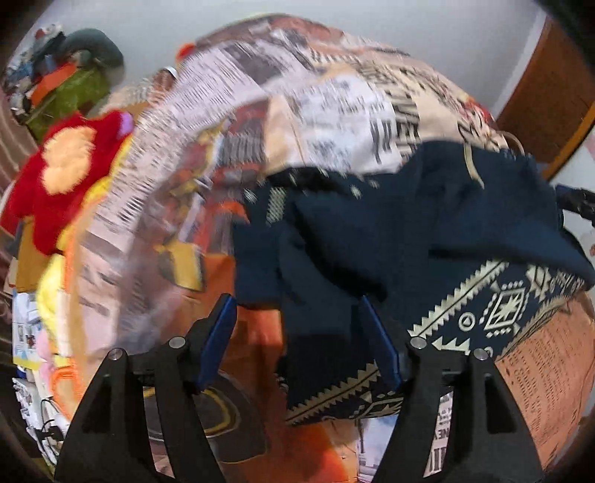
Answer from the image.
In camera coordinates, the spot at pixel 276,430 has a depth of 5.9 in.
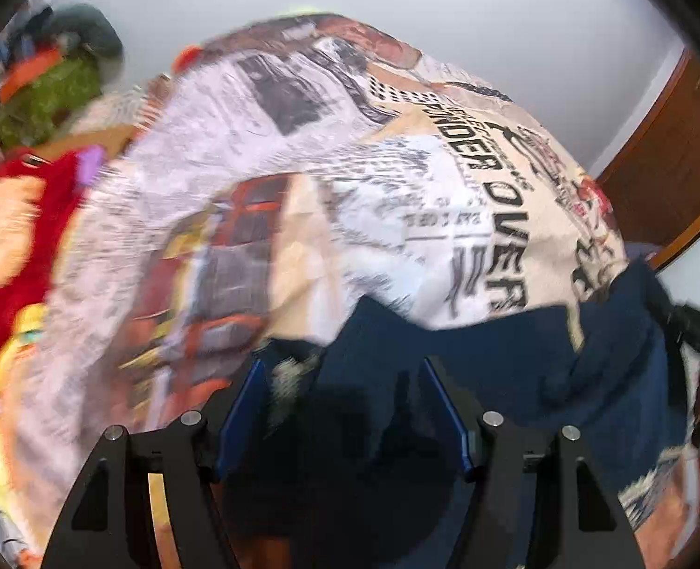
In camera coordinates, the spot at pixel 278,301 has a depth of 7.6 in.
